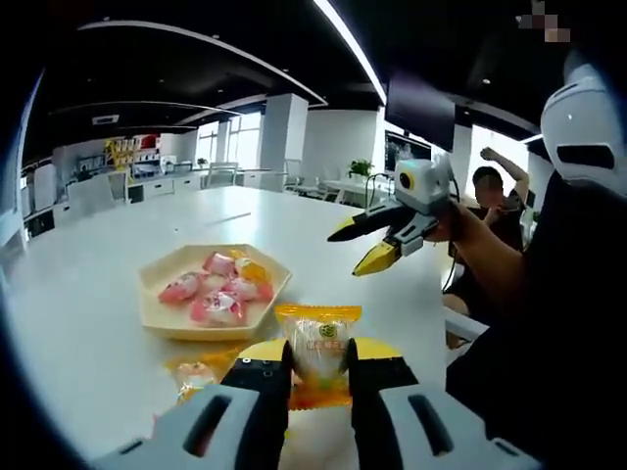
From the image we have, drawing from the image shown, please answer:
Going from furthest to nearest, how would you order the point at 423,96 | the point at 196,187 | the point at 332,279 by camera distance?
the point at 196,187
the point at 423,96
the point at 332,279

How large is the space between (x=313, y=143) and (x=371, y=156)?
56.09 inches

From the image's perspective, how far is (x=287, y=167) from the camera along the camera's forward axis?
12.013ft

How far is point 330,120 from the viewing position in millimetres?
4339

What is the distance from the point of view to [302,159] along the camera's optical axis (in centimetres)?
447.2

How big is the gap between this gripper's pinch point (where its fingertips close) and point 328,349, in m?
0.03

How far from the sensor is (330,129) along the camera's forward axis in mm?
4375

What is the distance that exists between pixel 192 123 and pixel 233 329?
24.219ft

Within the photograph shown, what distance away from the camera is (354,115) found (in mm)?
4159

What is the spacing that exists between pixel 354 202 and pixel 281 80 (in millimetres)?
3028

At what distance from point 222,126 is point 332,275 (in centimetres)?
654.8

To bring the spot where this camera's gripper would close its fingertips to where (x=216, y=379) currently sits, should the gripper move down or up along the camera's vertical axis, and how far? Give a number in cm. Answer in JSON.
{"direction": "down", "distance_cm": 5.9}

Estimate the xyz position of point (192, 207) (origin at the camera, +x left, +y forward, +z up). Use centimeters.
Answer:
(48.2, 67.0, 12.2)

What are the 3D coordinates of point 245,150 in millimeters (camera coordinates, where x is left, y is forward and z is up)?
(2047, 5050, 2444)

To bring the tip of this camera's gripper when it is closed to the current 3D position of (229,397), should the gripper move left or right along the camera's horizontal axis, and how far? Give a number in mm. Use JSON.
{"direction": "left", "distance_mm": 28}

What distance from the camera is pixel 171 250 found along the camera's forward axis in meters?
0.34

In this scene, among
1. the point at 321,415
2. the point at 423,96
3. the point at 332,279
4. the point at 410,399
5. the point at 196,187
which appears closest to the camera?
the point at 410,399

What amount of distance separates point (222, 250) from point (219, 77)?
4.36 m

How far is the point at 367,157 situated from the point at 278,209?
409.2 centimetres

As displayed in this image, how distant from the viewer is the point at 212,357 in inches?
5.38

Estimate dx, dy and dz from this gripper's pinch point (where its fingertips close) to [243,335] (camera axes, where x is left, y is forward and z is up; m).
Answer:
(0.069, 0.045, -0.039)

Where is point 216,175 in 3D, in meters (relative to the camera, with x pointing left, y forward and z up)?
(1.363, 2.382, 0.834)

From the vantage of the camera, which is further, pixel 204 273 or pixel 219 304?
pixel 204 273

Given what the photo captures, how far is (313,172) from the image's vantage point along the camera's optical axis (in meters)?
4.66

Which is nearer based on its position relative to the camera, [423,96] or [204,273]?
[204,273]

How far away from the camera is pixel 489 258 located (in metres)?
0.25
